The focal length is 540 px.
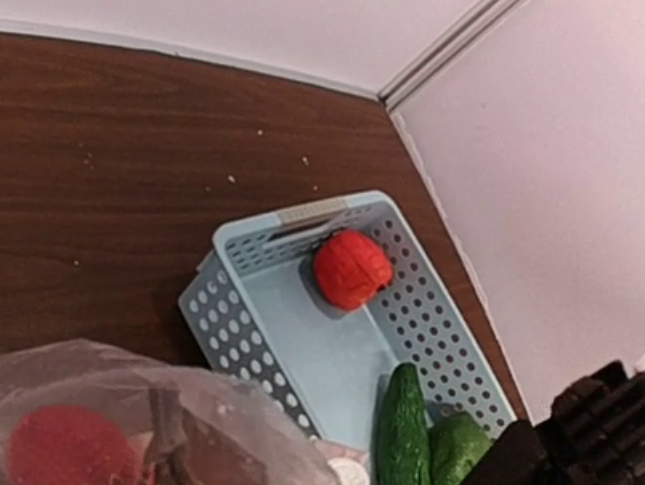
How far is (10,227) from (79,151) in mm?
94

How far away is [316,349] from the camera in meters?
0.449

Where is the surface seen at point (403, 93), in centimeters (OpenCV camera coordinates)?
(12.2, -22.3, 78.6)

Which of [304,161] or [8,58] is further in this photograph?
[304,161]

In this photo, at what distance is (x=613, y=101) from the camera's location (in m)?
0.594

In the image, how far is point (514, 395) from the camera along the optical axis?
2.028 ft

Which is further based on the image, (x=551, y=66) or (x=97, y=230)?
(x=551, y=66)

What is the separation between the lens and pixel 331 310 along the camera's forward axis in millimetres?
483

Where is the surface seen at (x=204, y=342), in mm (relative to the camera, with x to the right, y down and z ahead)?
(-83, 70, 369)

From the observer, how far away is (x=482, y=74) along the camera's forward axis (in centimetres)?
71.9

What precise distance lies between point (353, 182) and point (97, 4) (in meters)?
0.339

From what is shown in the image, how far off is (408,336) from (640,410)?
1.313ft

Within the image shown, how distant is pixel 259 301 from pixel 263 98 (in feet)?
0.857

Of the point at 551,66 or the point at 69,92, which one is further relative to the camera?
the point at 551,66

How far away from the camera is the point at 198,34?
55.5 centimetres

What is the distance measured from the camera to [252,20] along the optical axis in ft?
1.869

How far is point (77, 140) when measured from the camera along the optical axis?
0.401m

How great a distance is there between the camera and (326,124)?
2.119ft

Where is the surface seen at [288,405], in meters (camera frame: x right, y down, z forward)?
(-0.021, 0.100, 0.320)

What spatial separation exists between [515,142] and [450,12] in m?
0.198

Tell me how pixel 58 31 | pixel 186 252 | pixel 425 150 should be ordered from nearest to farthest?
pixel 186 252
pixel 58 31
pixel 425 150

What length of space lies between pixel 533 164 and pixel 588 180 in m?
0.078

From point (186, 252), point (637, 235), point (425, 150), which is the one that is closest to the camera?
point (186, 252)
